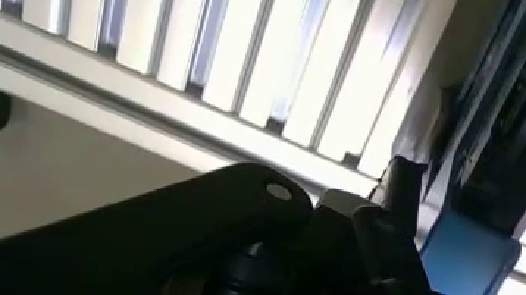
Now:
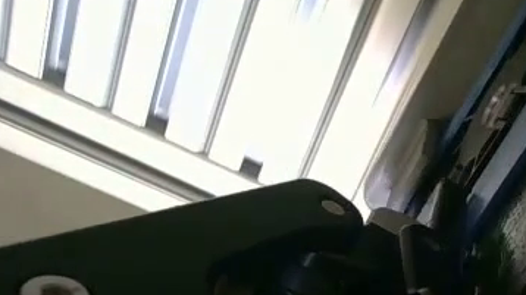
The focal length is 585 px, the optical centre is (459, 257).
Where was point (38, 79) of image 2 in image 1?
[94, 53]
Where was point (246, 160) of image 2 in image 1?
[270, 119]
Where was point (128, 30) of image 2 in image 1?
[169, 8]
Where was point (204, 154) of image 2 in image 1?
[235, 114]
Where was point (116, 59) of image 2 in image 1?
[159, 34]
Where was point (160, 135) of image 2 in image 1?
[197, 98]
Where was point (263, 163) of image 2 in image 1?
[285, 122]
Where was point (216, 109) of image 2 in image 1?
[244, 74]
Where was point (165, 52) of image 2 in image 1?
[200, 26]
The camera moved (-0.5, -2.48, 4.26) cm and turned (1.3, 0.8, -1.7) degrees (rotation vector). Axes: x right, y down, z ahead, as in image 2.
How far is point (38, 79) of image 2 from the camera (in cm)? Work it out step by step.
In image 1: (94, 53)
Lens distortion: too large to triangulate
Depth ≈ 24.3 cm
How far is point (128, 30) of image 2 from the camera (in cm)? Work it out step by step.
In image 1: (169, 8)
Lens distortion: too large to triangulate
Depth ≈ 22.9 cm
